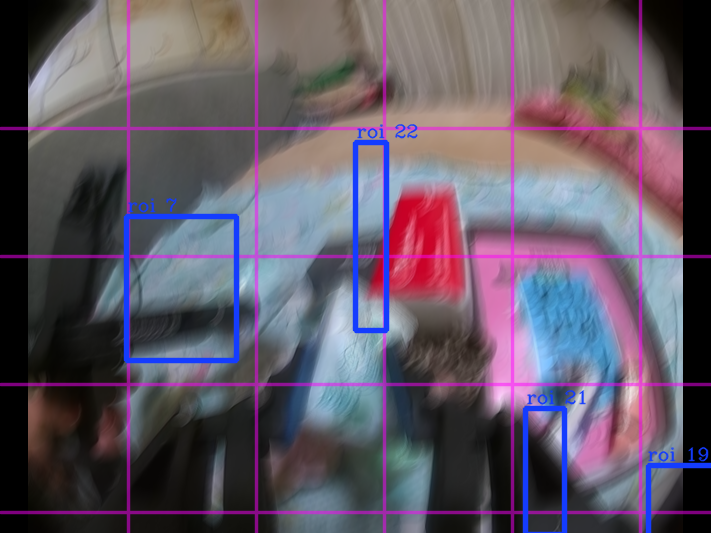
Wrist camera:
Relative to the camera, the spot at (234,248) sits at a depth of 44.9 cm.
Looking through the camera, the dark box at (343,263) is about 24.9 cm away.
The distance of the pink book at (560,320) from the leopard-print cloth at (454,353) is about 14.5 cm.
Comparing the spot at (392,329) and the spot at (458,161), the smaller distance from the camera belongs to the spot at (392,329).
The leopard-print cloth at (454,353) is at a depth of 16.6 cm.
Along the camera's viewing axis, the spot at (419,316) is 17.4 cm out.
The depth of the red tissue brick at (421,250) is 19.7 cm.
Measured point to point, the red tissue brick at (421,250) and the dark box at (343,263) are 8.3 cm apart.
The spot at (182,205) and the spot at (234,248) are 42.1 cm apart.
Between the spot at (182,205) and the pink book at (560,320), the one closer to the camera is the pink book at (560,320).
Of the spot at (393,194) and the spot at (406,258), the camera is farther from the spot at (393,194).
